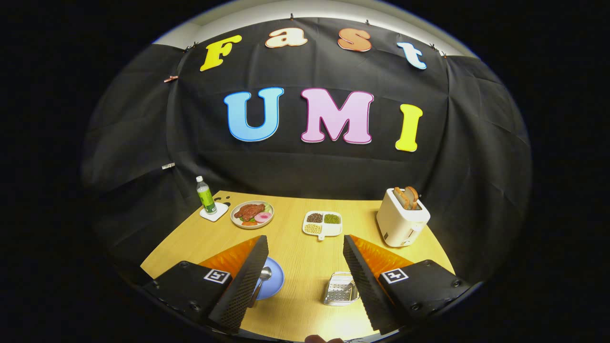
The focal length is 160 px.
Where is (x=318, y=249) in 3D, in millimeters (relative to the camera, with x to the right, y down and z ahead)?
(34, 283, 482)

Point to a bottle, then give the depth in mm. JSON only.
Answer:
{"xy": [206, 194], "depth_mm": 606}

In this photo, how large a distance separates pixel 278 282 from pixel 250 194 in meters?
0.64

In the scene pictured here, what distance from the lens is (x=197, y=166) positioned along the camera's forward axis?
841 mm

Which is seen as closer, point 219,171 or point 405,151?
point 405,151

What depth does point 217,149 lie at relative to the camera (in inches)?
30.63

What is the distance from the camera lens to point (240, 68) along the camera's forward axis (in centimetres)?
57.7

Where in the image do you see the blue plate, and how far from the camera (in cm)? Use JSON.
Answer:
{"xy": [275, 284], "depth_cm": 33.2}

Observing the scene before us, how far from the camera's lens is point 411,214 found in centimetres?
40.2

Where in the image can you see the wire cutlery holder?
[340, 289]

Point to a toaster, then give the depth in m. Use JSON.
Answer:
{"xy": [401, 219], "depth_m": 0.405}

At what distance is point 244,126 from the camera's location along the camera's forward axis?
72.0 cm

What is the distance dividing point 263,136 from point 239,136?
0.14 metres

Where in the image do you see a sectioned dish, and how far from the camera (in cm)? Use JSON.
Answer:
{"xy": [323, 224], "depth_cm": 60.0}

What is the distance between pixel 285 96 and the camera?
65.6 centimetres

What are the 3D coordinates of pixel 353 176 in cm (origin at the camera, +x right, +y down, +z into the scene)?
(24.0, -1.1, 81.8)

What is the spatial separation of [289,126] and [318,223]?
52.9cm

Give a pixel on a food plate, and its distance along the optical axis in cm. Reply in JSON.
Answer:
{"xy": [252, 214], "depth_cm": 64.5}

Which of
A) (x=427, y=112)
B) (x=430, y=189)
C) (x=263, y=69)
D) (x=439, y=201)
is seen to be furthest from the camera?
(x=430, y=189)

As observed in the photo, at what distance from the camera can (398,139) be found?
2.377ft

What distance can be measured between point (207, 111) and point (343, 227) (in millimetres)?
988

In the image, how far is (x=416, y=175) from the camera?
2.663 feet

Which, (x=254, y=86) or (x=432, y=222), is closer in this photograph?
(x=254, y=86)
